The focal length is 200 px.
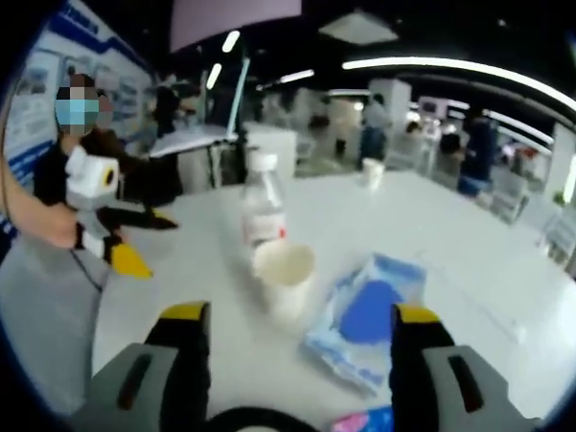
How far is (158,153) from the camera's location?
18.19 inches

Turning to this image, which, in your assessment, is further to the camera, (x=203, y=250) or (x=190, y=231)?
(x=190, y=231)

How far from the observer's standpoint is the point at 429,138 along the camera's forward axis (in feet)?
8.25

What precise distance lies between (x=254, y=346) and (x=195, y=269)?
162 mm

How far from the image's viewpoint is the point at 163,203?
0.48m

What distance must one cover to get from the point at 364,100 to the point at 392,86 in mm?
912

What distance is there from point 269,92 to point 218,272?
475.6 cm

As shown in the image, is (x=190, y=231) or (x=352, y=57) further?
(x=352, y=57)

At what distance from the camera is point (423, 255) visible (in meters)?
0.34

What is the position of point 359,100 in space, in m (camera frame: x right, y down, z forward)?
(1.728, -2.851, 4.184)

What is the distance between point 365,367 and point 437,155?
2.36 metres

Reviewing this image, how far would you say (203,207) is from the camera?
481mm

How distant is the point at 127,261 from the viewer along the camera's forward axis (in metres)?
0.15

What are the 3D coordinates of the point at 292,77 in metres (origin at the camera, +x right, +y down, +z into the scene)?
(0.073, -3.225, 3.933)

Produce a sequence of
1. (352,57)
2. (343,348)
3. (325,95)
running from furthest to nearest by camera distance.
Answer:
(325,95) → (352,57) → (343,348)

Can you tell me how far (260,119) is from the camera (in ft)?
14.10

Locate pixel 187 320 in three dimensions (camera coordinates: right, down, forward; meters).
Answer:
(-0.051, 0.052, 0.083)

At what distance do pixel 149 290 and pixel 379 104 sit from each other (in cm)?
366.5

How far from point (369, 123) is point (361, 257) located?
3382mm

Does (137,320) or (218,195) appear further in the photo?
(218,195)

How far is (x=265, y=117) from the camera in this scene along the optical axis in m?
4.31

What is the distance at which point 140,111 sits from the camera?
260.5cm

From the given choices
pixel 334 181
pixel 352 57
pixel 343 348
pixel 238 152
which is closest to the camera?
pixel 343 348
